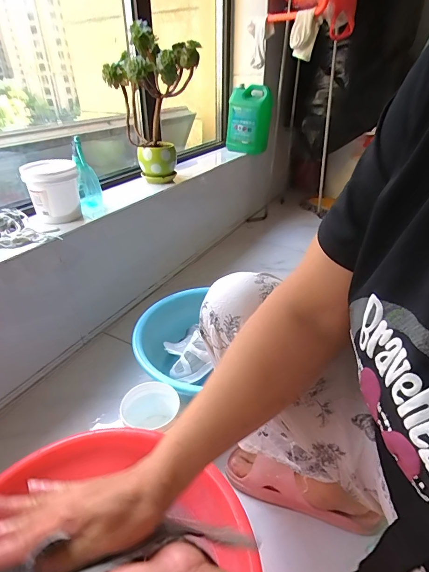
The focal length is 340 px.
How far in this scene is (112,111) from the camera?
2488 mm

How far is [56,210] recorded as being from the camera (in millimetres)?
835

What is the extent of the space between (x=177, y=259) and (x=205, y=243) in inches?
7.64

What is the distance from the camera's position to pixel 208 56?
5.093 ft

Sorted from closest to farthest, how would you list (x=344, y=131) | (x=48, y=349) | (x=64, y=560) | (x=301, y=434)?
1. (x=64, y=560)
2. (x=301, y=434)
3. (x=48, y=349)
4. (x=344, y=131)

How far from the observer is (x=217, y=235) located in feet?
4.93

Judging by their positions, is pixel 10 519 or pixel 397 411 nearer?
pixel 397 411

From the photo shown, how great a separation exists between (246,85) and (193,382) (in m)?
1.24

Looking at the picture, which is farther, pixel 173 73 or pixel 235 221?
pixel 235 221

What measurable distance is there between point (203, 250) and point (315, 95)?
36.09 inches

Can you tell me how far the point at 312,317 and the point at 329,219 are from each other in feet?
0.29

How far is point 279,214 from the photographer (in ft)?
5.72

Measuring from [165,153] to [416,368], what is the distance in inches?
41.20

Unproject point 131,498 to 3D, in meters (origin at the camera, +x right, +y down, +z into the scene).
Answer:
(-0.069, 0.177, 0.286)

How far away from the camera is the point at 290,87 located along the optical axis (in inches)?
60.79

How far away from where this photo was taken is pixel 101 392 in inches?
32.87

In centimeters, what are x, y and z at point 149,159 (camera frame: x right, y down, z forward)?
(-20.5, -40.3, 109.2)

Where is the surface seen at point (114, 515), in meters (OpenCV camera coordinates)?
(-0.080, 0.182, 0.273)

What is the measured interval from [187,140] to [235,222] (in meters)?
0.51

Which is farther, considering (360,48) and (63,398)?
(360,48)

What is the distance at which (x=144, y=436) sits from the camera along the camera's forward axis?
0.57 meters

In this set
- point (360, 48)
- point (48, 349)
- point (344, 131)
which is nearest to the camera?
point (48, 349)

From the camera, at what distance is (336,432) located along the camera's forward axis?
0.38 meters
